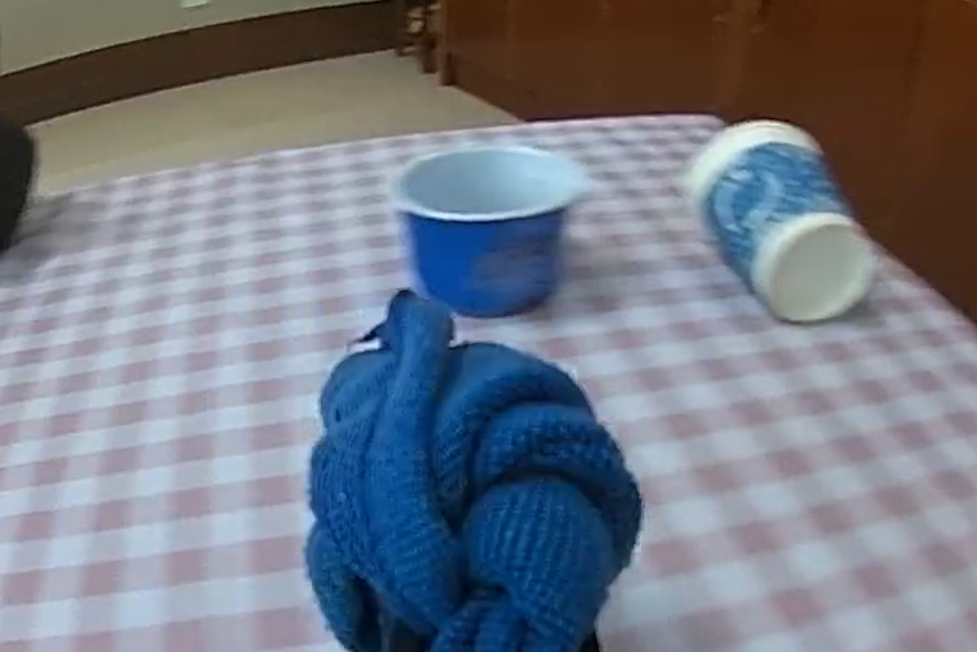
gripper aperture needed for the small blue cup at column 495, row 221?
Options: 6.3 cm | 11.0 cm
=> 6.3 cm
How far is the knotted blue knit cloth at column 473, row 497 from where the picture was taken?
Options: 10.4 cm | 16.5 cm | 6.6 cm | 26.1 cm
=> 10.4 cm
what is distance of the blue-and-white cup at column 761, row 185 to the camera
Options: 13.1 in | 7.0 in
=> 13.1 in
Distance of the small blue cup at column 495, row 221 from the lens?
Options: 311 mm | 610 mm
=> 311 mm
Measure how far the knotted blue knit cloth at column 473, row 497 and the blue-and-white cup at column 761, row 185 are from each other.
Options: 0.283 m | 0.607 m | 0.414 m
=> 0.283 m
